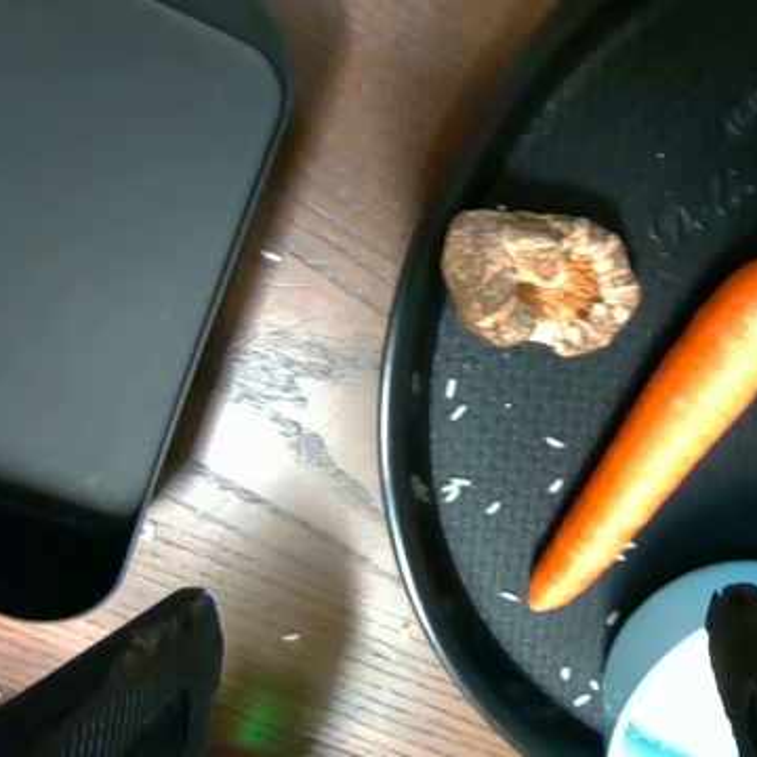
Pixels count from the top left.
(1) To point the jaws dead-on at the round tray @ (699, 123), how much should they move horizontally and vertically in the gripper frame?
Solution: It's 7.3 cm to the right and 5.1 cm up in the gripper's frame.
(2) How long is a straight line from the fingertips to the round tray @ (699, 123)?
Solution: Estimated at 18.0 cm.
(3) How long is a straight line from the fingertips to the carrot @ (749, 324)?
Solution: Estimated at 14.5 cm.
